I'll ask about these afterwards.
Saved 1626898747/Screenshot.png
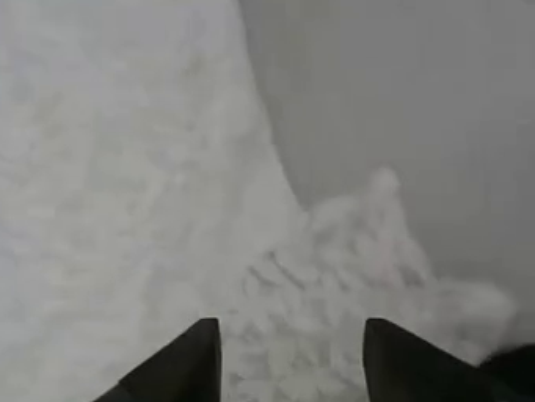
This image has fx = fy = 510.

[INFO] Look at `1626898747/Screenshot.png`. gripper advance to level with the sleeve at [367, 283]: 19.3 centimetres.
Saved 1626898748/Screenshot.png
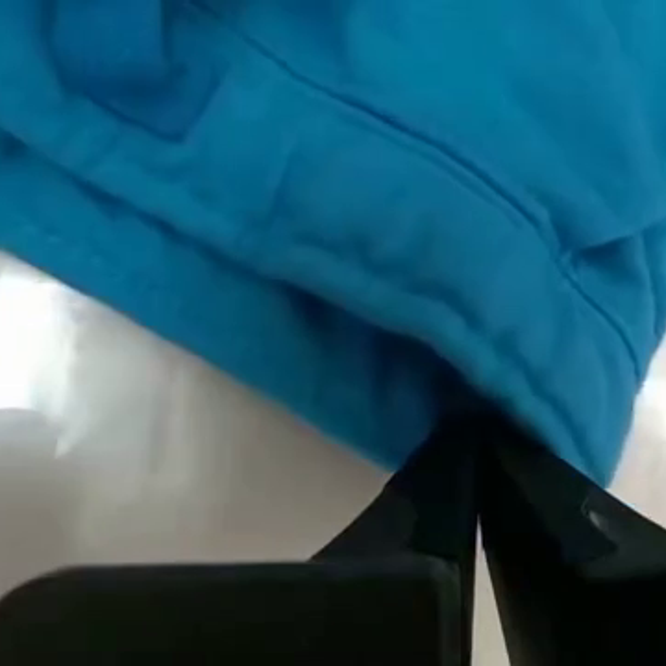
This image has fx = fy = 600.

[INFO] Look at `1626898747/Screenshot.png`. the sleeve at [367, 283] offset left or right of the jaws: Right by 6.5 centimetres.
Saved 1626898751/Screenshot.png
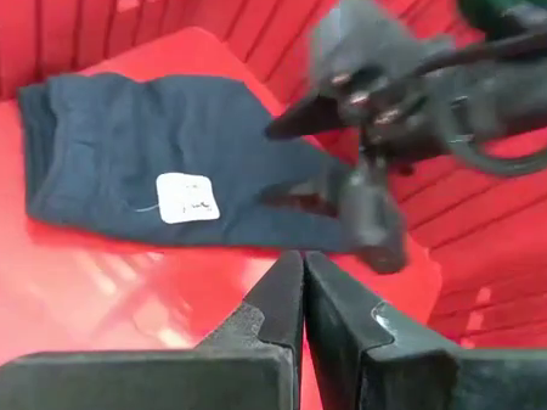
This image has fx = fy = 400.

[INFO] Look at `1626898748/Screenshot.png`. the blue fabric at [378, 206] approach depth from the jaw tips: 1.7 centimetres.
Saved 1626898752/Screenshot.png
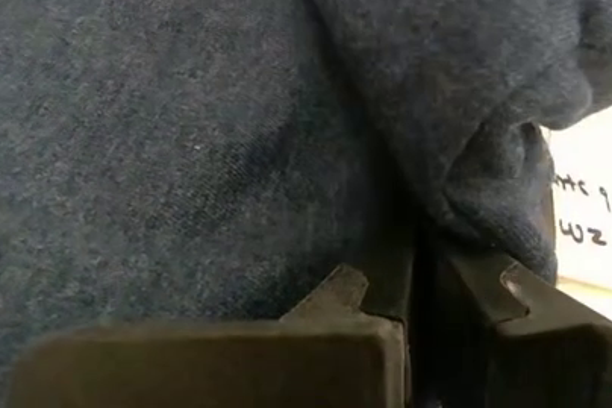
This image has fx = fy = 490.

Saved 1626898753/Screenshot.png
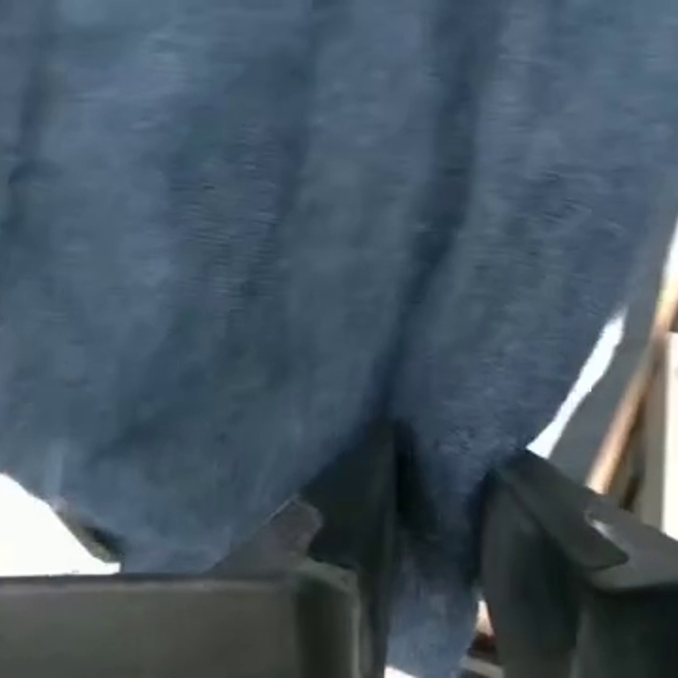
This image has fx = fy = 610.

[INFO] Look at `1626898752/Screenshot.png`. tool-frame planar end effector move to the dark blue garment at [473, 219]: Right by 0.8 centimetres, up by 1.5 centimetres.
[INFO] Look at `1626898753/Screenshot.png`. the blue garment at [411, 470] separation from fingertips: 1.3 centimetres.
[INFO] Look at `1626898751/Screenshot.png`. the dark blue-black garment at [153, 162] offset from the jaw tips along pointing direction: 18.4 centimetres.
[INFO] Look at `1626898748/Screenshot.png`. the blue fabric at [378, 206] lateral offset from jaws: Left by 1.8 centimetres.
